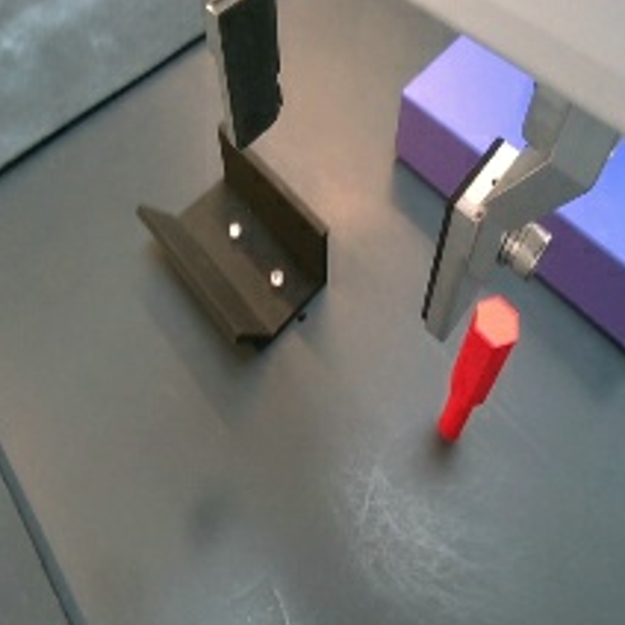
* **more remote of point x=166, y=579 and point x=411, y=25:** point x=411, y=25
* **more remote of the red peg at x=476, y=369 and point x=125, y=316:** point x=125, y=316
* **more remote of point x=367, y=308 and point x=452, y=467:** point x=367, y=308
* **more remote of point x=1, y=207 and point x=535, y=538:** point x=1, y=207
